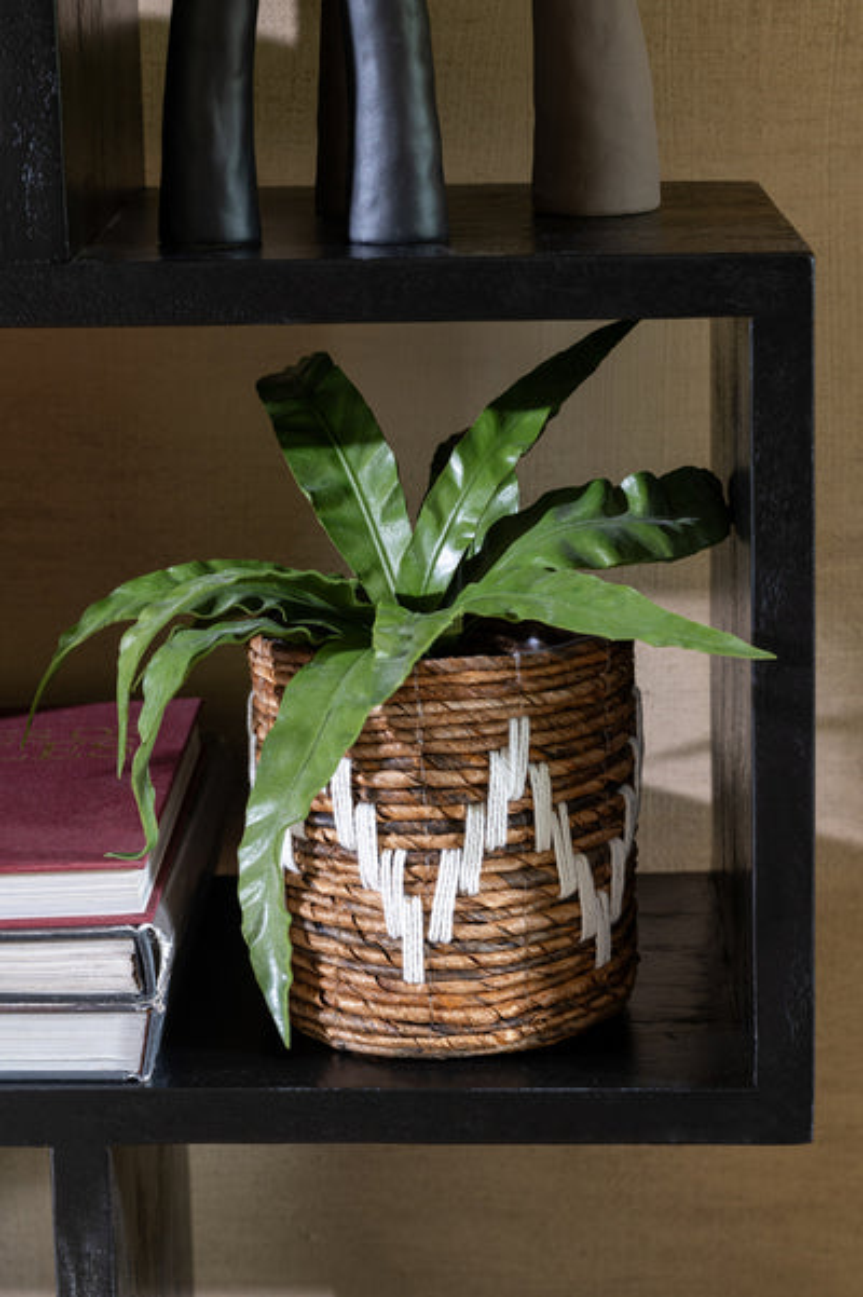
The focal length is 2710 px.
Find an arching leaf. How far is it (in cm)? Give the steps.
Pixel: (341, 467)
Edges: (294, 365), (393, 594)
Size in pixels = √((393 - 294)² + (594 - 365)²) = 249 px
True size ≈ 12.1 cm
Distance from the camera = focal length × true size / size in pixels = 2710 × 12.1 / 249 = 131.7 cm
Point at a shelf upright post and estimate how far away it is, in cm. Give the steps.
Pixel: (771, 691)
Edges: (784, 1131), (790, 264)
Size in pixels = √((790 - 784)² + (1131 - 264)²) = 867 px
True size ≈ 39.5 cm
Distance from the camera = focal length × true size / size in pixels = 2710 × 39.5 / 867 = 123.5 cm
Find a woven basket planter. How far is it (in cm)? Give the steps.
Pixel: (471, 855)
Edges: (389, 1054), (553, 648)
Size in pixels = √((553 - 389)² + (1054 - 648)²) = 438 px
True size ≈ 20.6 cm
Distance from the camera = focal length × true size / size in pixels = 2710 × 20.6 / 438 = 127.5 cm
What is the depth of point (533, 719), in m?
1.266
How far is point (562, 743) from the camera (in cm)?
127.5
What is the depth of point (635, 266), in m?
1.196
